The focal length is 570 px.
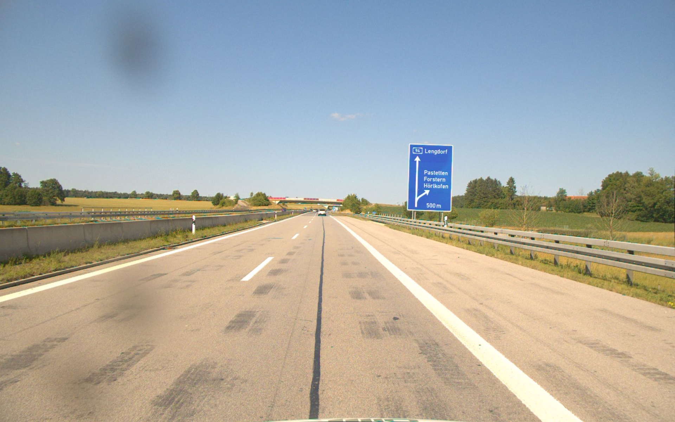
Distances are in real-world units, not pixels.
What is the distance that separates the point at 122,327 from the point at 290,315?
235cm

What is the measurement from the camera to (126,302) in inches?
377

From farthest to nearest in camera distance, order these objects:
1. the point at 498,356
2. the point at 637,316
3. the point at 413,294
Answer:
the point at 413,294 > the point at 637,316 > the point at 498,356

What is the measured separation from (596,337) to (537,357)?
57.8 inches

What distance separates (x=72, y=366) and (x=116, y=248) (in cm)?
1484

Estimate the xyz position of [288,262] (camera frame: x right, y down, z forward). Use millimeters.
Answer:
(-1618, 1563, 16806)

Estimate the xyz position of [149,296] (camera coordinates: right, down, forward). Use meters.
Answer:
(-3.49, 1.53, 10.25)

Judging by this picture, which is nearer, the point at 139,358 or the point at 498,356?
the point at 139,358

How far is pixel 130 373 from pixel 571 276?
11180mm

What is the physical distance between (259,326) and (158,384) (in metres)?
2.65

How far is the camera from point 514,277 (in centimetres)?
1359

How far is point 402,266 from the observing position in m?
16.0

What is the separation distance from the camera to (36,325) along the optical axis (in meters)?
7.58

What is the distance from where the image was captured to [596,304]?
968 cm

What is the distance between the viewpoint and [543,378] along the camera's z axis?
211 inches

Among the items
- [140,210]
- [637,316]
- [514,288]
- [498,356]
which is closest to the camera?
[498,356]

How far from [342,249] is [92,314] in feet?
48.5

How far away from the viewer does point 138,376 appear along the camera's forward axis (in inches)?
209

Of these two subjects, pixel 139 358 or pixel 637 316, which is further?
pixel 637 316

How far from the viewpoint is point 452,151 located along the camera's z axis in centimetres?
5019

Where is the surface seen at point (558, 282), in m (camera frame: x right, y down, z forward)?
(4.76, 1.58, 12.55)

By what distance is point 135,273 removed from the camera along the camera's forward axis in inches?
545

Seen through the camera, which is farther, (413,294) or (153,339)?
(413,294)
